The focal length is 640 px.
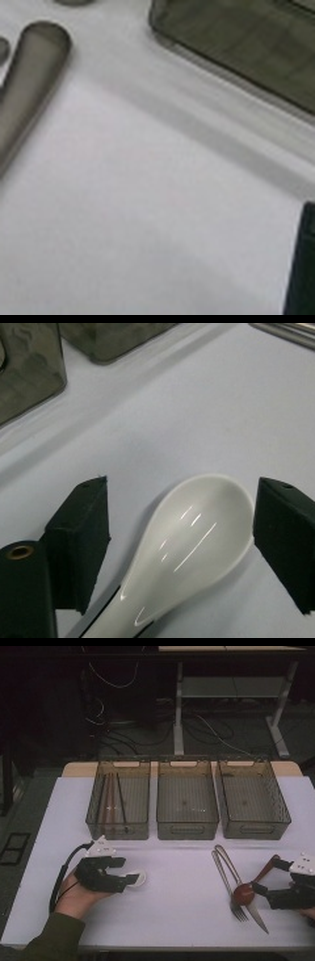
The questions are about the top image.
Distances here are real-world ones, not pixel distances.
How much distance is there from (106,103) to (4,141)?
39 mm

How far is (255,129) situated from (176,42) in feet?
0.138

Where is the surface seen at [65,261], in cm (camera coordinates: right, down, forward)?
(-2.3, 2.6, 15.8)

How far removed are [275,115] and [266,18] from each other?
0.030 meters

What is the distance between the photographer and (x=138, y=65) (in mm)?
218

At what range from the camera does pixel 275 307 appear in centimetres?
16.0

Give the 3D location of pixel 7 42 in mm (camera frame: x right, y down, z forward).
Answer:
(-50, -39, 211)

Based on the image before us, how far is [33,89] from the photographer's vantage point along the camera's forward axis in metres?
0.192

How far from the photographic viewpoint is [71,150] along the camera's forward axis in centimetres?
18.6

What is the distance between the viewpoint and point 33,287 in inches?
5.93

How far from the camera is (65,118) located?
195 mm

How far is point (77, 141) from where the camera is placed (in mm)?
189

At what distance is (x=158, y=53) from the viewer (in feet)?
0.733

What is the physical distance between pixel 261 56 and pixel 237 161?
3.5 centimetres

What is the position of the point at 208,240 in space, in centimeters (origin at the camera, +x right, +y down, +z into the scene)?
(1.2, 2.1, 17.1)

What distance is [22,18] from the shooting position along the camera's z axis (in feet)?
0.742

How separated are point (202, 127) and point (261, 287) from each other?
0.056 m
